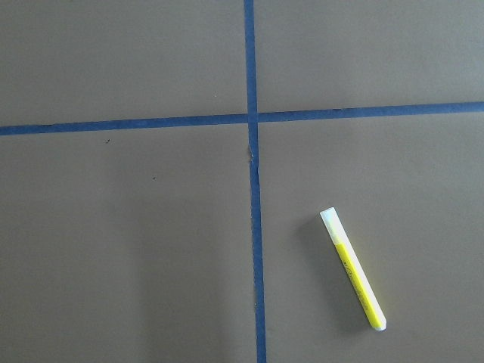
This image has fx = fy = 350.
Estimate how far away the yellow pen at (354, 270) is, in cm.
35.3
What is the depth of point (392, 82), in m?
0.366
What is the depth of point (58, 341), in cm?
38.4
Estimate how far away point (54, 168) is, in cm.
38.6
